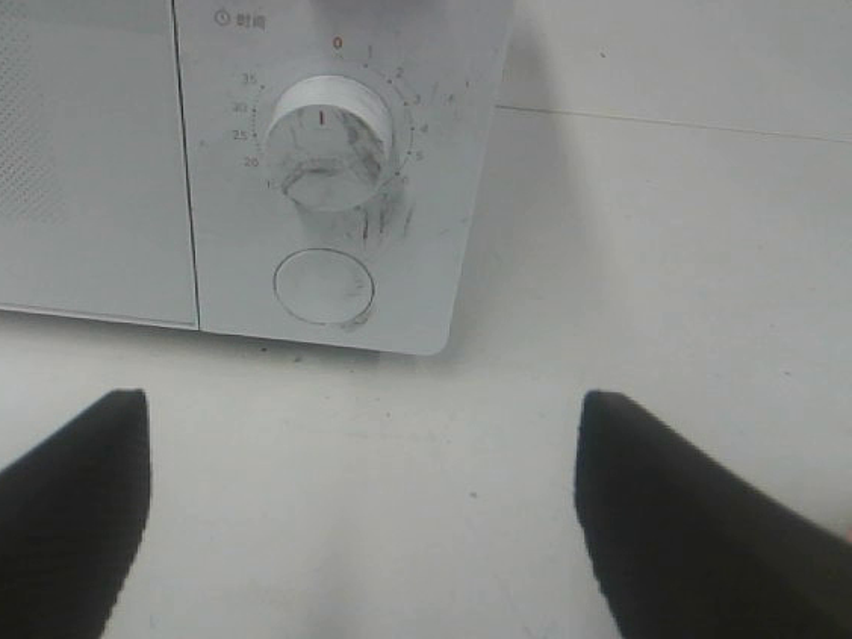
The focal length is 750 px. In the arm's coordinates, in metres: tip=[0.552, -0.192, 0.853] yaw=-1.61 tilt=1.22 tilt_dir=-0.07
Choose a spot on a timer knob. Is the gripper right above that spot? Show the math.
Timer knob: at (327, 138)
Spot straight below the gripper: below the picture
Gap right in the picture ≈ -0.008 m
Gap up in the picture ≈ 0.110 m
Picture right, in the arm's axes = (cos(yaw), sin(yaw)) = (cos(-1.61), sin(-1.61)) = (-0.039, -0.999)
Picture up, in the arm's axes = (-sin(yaw), cos(yaw)) = (0.999, -0.039)
Move = gap right × picture right + gap up × picture up = -0.008 × (-0.039, -0.999) + 0.110 × (0.999, -0.039) = (0.110, 0.004) m
Target = tip + move = (0.552, -0.192) + (0.110, 0.004) = (0.662, -0.188) m
Distance to move = √(0.110² + 0.004²) = 0.110 m
Lined up (within 0.02 m)? 0.110 ≥ 0.02, so no
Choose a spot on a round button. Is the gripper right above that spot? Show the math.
Round button: at (324, 286)
Spot straight below the gripper: below the picture
Gap right in the picture ≈ -0.005 m
Gap up in the picture ≈ 0.123 m
Picture right, in the arm's axes = (cos(yaw), sin(yaw)) = (cos(-1.61), sin(-1.61)) = (-0.039, -0.999)
Picture up, in the arm's axes = (-sin(yaw), cos(yaw)) = (0.999, -0.039)
Move = gap right × picture right + gap up × picture up = -0.005 × (-0.039, -0.999) + 0.123 × (0.999, -0.039) = (0.123, 0.000) m
Target = tip + move = (0.552, -0.192) + (0.123, 0.000) = (0.675, -0.192) m
Distance to move = √(0.123² + 0.000²) = 0.123 m
Lined up (within 0.02 m)? 0.123 ≥ 0.02, so no
